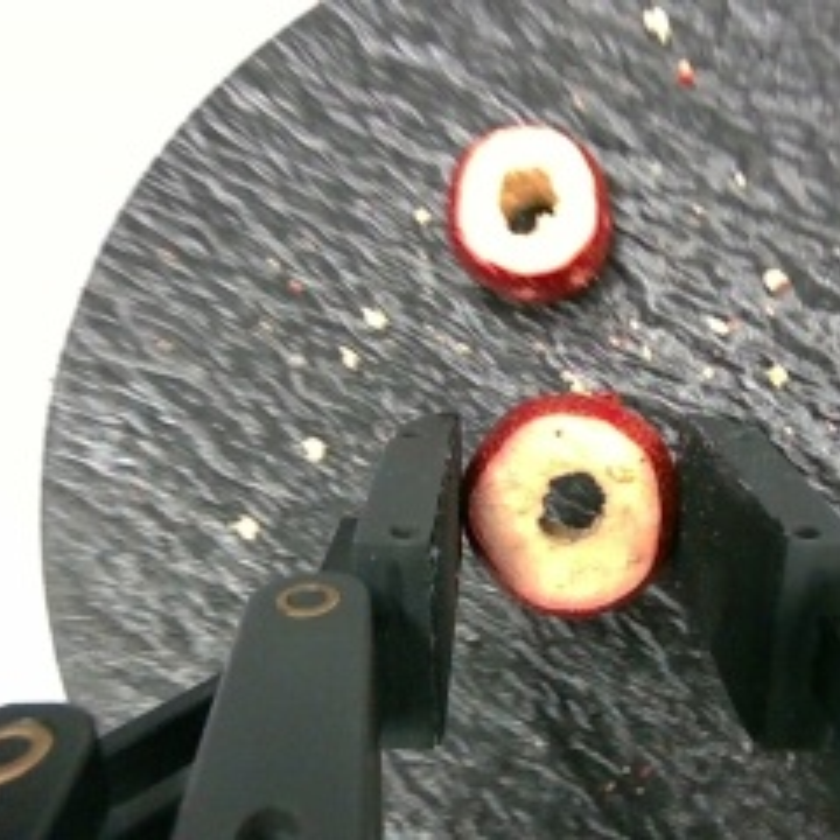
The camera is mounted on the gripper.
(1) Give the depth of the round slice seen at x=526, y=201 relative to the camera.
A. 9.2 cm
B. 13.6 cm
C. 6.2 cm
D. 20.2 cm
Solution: B. 13.6 cm
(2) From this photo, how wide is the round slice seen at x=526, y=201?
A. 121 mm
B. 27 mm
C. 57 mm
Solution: B. 27 mm
